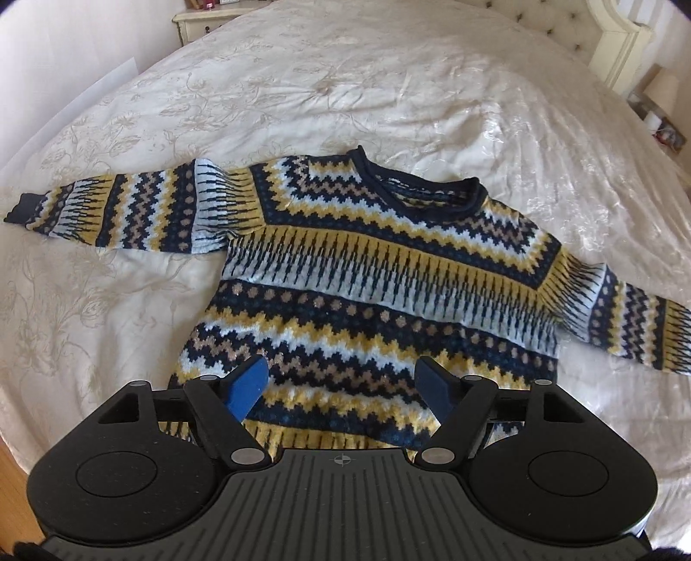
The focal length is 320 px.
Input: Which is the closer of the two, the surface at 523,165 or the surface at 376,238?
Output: The surface at 376,238.
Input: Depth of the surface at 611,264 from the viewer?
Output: Approx. 36.3 cm.
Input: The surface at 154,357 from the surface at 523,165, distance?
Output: Approx. 60.5 cm.
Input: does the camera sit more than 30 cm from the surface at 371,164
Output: Yes.
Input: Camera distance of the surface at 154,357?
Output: Approx. 27.2 cm.
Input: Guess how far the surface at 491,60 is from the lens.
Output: Approx. 73.6 cm.
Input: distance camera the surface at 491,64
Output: Approx. 71.7 cm.
